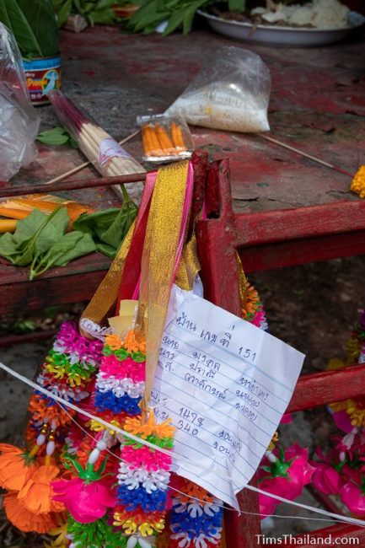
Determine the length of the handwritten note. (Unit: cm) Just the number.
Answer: 19.3
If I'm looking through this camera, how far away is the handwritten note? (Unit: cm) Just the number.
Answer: 103.7
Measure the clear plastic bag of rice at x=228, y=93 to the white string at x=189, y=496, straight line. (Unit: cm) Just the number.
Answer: 62.1
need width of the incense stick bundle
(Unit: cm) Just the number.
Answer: 3.7
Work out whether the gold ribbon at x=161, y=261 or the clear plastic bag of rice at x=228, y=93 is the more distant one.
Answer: clear plastic bag of rice
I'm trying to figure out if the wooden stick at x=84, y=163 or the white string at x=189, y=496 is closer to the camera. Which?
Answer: white string
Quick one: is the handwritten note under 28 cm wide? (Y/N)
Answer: Y
